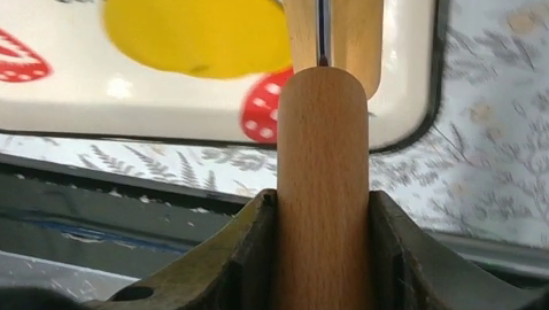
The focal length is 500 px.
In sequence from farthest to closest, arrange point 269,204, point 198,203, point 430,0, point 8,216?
point 8,216 → point 198,203 → point 430,0 → point 269,204

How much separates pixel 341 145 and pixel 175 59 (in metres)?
0.206

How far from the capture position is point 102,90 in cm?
35.4

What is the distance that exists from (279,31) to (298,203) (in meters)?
0.176

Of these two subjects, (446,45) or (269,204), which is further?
(446,45)

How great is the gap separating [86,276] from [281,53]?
1.176ft

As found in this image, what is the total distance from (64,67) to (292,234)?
0.918ft

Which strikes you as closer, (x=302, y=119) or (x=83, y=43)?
(x=302, y=119)

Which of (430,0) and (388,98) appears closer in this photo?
(430,0)

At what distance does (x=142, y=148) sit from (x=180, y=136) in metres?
0.046

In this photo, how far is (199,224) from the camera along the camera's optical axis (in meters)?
0.431

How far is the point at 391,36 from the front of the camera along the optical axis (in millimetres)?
269

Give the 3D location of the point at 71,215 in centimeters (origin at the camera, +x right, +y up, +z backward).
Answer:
(-18.1, -5.4, -46.9)

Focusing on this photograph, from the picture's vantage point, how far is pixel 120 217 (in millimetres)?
453

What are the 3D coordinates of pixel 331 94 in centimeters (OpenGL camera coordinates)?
(1.7, 1.8, -14.5)

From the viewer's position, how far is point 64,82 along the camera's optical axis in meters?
0.359

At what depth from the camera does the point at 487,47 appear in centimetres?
26.3

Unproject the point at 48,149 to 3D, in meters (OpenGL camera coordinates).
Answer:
(-0.180, 0.005, -0.418)

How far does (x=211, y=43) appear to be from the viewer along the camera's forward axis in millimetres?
301

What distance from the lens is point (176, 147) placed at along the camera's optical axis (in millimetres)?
379

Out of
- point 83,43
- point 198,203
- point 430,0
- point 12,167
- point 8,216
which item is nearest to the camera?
point 430,0

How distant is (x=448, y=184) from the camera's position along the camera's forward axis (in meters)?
0.335

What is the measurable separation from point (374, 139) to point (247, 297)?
0.808ft
